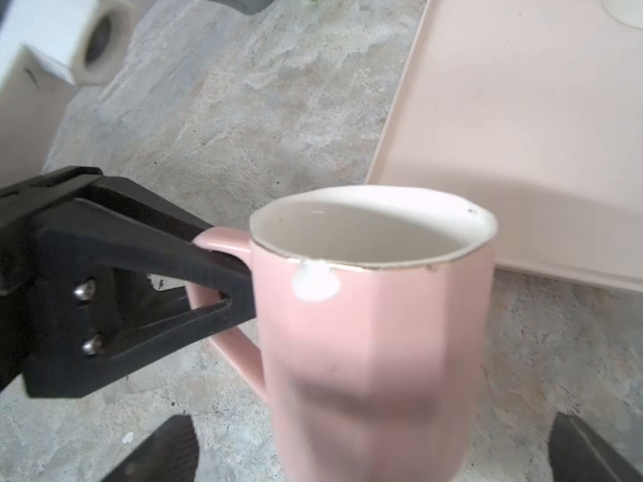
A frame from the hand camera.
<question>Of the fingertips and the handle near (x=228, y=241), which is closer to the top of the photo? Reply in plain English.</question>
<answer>The handle near (x=228, y=241) is nearer the top of the photo than the fingertips.</answer>
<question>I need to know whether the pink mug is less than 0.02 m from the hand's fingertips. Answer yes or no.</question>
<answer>No</answer>
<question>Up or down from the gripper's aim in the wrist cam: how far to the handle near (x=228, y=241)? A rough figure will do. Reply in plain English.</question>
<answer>Shift 0.01 m up to line up.</answer>
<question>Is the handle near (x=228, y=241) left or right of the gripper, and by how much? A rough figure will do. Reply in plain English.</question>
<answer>Roughly 0.06 m to the left.</answer>
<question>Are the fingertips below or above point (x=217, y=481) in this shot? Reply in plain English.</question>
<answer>In the shot, the fingertips are above point (x=217, y=481).</answer>
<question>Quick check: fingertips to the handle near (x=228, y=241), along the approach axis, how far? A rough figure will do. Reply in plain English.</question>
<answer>0.07 m or so.</answer>
